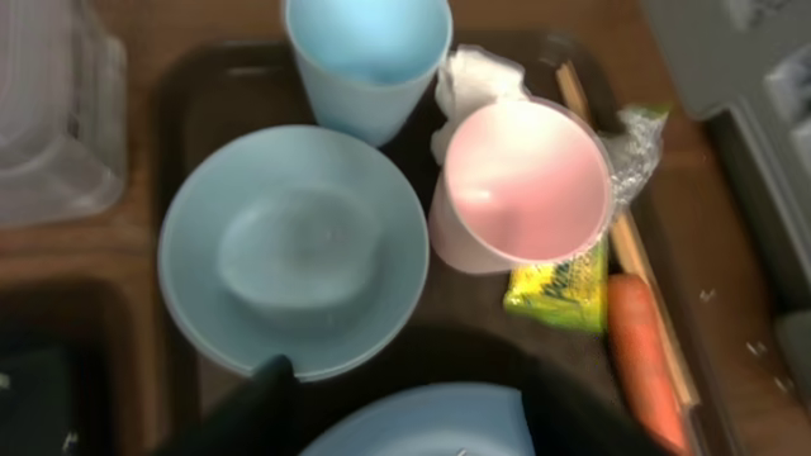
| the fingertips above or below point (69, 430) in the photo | above |
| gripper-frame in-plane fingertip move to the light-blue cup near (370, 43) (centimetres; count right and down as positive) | (-2.0, -6.5) |
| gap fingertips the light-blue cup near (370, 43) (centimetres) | 18.1 |
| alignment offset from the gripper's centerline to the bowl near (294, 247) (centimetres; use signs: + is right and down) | (-6.4, 4.0) |
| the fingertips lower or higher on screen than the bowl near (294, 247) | lower |
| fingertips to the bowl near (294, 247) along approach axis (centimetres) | 13.5 |
